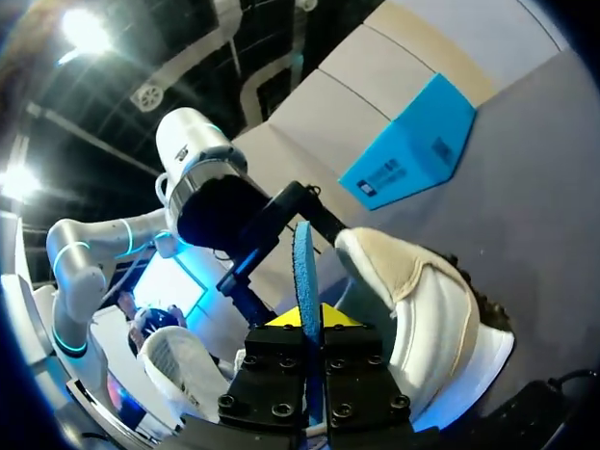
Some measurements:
**What's the depth of the spot at column 271, row 364 in this frame, in m?**
approximately 0.064 metres

**how far behind the spot at column 463, row 236, depth-wise, is the spot at column 344, row 126, in m?**
approximately 1.605 metres

**Depth comparison between the spot at column 266, row 91 and the spot at column 428, row 368: which is farther?**
the spot at column 266, row 91

**From the spot at column 428, row 368, how far is the spot at column 274, row 237, in m?**
approximately 0.158 metres

**distance camera the spot at column 273, row 299
(Unit: m)**
approximately 1.753 metres

**what is distance of the spot at column 274, row 237 to the camera
(Unit: m)**
approximately 0.185 metres

